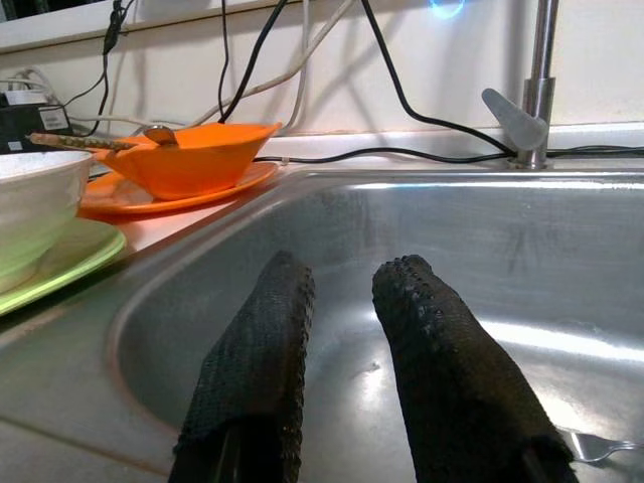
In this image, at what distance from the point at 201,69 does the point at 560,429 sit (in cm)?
59.5

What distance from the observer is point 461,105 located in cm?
47.4

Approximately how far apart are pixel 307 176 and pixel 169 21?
12.26 inches

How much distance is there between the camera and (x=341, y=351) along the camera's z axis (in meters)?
0.433

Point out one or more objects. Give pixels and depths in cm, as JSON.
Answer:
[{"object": "orange plate", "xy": [151, 208], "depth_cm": 36.4}]

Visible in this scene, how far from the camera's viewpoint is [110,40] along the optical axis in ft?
1.688

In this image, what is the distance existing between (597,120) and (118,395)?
19.75 inches

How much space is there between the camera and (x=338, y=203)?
1.399ft

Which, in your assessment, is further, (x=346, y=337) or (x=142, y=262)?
(x=346, y=337)

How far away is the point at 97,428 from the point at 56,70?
757mm

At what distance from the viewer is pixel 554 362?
392mm

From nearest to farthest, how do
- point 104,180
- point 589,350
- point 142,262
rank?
point 142,262 < point 589,350 < point 104,180

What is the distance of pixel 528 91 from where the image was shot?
39.3cm

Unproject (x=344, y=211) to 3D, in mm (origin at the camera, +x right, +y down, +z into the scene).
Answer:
(25, -29, 428)

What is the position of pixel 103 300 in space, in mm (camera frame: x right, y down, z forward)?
(-117, 33, 215)

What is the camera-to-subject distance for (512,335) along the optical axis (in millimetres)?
416

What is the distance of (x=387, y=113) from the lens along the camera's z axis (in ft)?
1.675

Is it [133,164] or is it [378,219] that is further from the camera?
[378,219]
